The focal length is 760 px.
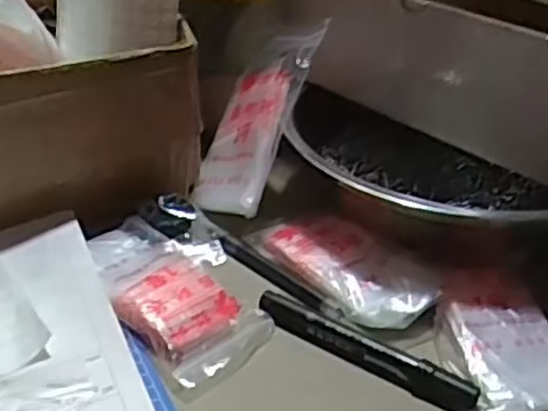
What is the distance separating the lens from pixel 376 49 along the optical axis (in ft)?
1.787

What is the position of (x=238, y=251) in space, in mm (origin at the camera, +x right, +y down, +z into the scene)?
(-25, 31, 518)

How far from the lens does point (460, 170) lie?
0.621 metres

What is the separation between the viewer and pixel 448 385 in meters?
0.405

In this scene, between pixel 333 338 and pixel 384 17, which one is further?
pixel 384 17

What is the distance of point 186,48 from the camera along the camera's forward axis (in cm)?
52.2

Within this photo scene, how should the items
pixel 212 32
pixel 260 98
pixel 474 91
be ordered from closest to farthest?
pixel 474 91 < pixel 260 98 < pixel 212 32

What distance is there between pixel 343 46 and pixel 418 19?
0.232 ft

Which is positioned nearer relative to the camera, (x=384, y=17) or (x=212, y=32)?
(x=384, y=17)

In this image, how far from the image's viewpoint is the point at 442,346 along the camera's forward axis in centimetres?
44.5

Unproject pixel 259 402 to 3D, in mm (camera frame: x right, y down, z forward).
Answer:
(-8, 105, 404)

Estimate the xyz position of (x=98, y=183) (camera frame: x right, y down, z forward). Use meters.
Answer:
(-0.125, -0.016, 0.535)

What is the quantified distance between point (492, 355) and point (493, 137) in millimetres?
143

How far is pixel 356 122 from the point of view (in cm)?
64.2

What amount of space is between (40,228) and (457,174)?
1.067ft

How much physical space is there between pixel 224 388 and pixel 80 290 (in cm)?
11.2

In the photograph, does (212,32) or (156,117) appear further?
(212,32)

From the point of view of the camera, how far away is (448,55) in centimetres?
50.2

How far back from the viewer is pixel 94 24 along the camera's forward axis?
0.576 meters

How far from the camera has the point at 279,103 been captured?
54.7cm

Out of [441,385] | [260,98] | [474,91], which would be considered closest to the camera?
[441,385]

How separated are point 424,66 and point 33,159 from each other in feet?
0.880

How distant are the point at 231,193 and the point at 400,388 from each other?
0.185 meters
